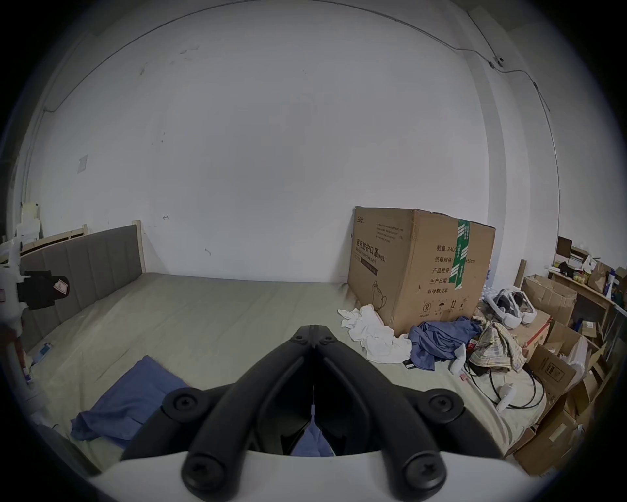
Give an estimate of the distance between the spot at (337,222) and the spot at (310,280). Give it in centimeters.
41.0
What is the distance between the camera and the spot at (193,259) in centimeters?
108.2
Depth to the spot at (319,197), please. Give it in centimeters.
109.1
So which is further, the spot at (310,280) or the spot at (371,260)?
spot at (310,280)
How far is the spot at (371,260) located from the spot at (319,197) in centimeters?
49.4
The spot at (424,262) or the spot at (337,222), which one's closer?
spot at (424,262)
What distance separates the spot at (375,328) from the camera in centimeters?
63.7
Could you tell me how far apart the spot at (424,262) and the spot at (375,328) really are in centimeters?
30.0
